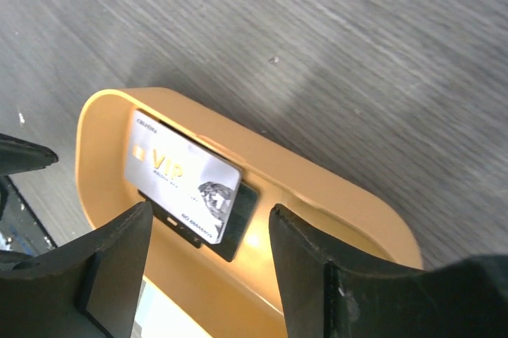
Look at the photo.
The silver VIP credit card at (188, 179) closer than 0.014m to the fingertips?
no
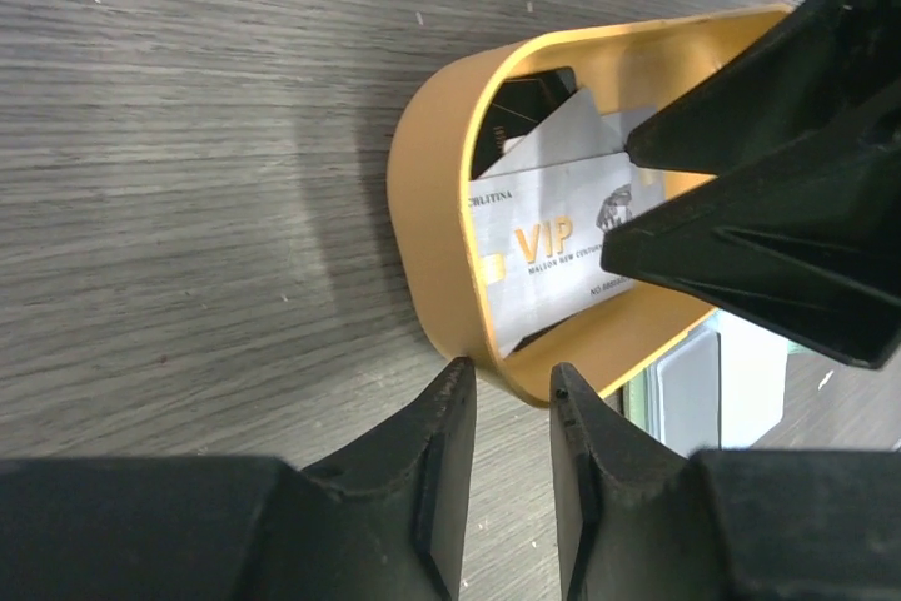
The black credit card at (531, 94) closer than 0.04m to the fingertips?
no
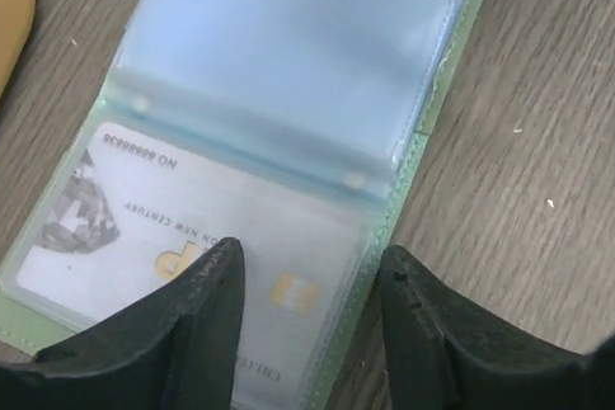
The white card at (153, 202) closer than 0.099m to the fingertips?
yes
